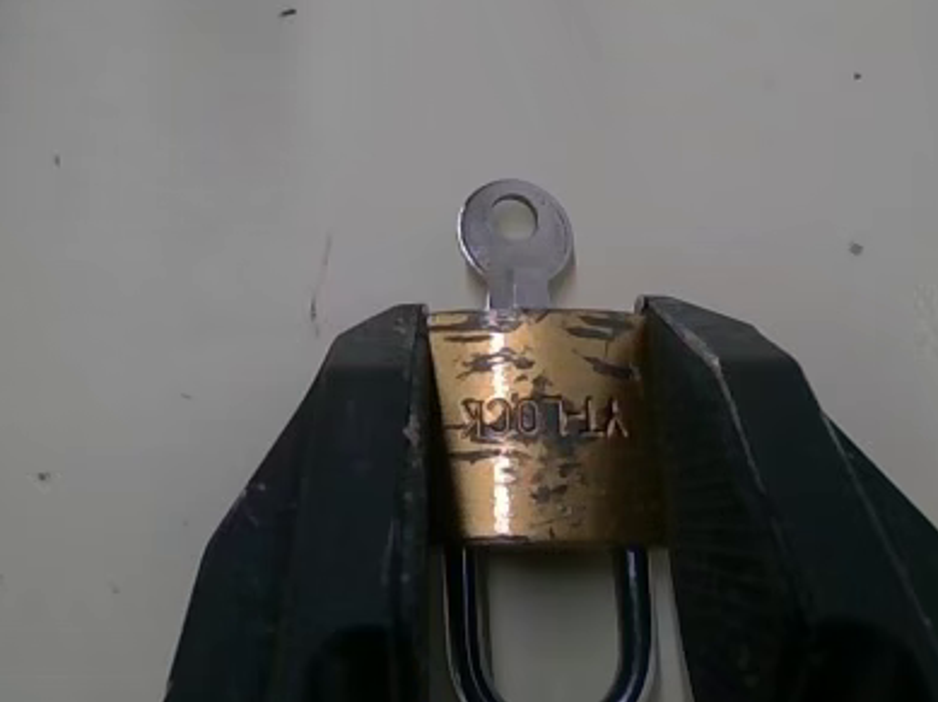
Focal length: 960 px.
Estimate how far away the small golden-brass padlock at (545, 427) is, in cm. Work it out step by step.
Real size ≈ 2.2 cm
Edge pixels: (543, 311), (549, 547)
Size in the image = √((549 - 543)² + (547 - 311)²) = 236 px
Distance = focal length · real size / size in the image = 960 · 2.2 / 236 = 8.9 cm
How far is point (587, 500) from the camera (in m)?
0.089
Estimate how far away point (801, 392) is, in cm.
7.5
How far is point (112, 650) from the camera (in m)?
0.092
